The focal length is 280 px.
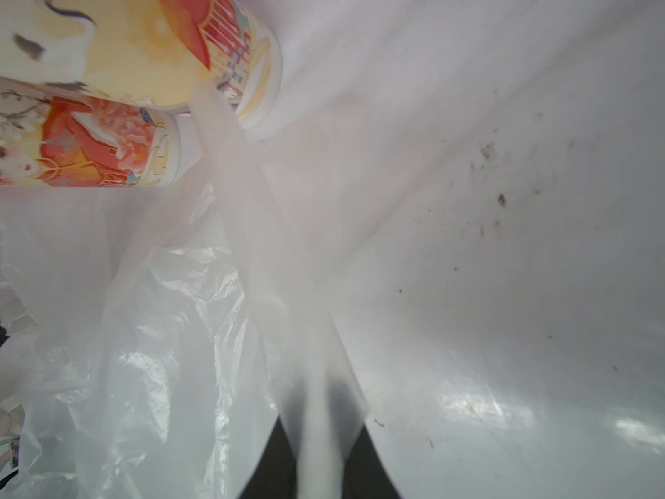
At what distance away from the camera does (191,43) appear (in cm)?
11.2

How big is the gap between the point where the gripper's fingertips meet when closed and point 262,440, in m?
0.120

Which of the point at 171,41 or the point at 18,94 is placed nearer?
the point at 171,41

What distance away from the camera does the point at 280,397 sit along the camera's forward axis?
166 mm

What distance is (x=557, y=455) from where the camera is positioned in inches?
4.27

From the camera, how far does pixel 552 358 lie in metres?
0.106

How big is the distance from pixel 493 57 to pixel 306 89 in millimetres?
87

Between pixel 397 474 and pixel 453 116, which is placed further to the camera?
pixel 397 474

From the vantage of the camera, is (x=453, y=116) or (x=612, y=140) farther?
(x=453, y=116)

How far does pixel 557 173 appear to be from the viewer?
9.9 centimetres

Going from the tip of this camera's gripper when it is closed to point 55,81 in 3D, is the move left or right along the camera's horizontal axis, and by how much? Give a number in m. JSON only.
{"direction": "left", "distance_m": 0.101}

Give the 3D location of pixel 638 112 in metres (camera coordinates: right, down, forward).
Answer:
(0.092, -0.039, 0.088)

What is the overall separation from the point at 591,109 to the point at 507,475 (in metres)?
0.128

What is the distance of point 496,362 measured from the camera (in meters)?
0.115

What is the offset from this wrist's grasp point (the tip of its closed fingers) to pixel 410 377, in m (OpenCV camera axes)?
(0.041, 0.008, 0.037)

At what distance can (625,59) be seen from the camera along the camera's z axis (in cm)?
8.8

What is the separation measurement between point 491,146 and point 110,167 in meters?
0.230

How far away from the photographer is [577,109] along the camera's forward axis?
9.5 cm

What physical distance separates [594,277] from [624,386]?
0.033 meters

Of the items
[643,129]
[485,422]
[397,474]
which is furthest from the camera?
[397,474]

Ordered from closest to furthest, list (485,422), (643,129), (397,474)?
(643,129) < (485,422) < (397,474)

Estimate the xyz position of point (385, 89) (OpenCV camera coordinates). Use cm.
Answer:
(2.4, -6.7, 12.5)

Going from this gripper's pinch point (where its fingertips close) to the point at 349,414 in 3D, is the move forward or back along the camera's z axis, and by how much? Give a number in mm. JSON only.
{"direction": "back", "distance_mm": 18}

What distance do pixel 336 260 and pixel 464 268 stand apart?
59 mm

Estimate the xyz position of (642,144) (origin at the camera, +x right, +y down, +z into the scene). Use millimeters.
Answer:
(93, -30, 88)

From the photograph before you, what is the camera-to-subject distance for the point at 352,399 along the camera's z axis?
14.6cm
